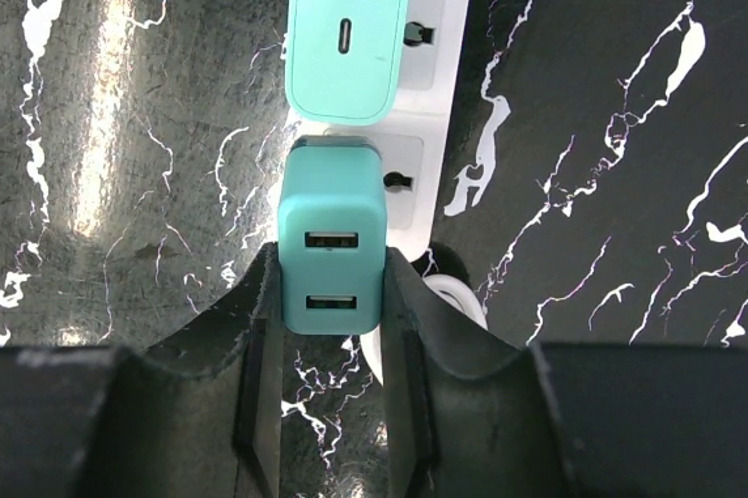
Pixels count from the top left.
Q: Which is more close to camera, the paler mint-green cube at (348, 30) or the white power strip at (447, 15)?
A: paler mint-green cube
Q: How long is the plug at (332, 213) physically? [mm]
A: 51
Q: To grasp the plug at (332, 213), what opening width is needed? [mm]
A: 25
